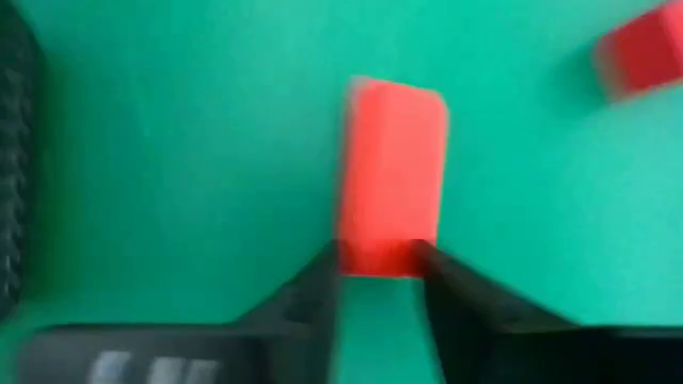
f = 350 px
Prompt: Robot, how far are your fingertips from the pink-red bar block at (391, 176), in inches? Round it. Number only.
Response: 1

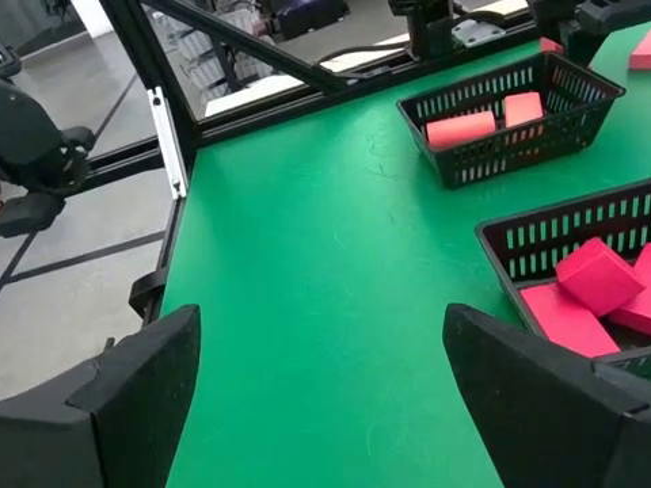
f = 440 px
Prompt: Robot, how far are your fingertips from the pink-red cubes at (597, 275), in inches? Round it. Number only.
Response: 8

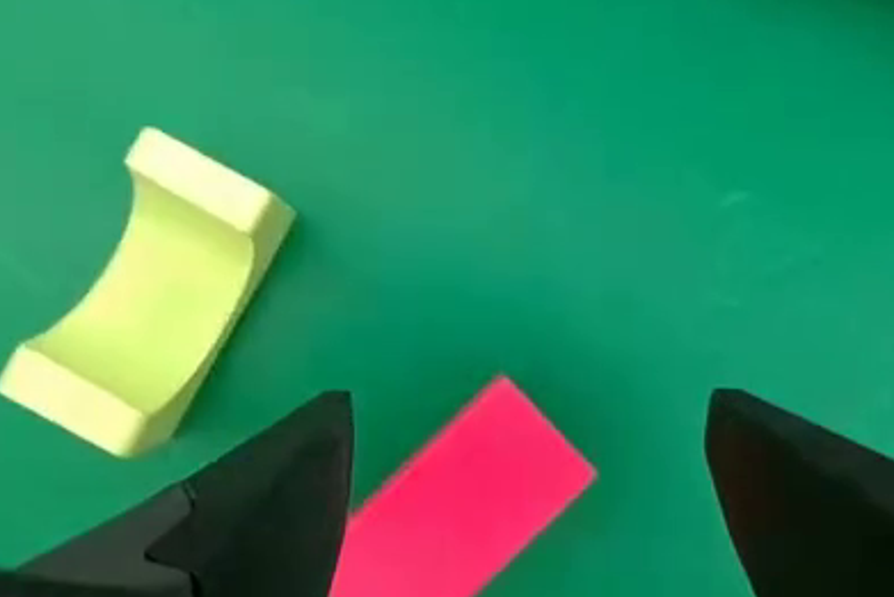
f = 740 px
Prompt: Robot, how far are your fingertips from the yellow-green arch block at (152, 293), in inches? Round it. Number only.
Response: 4

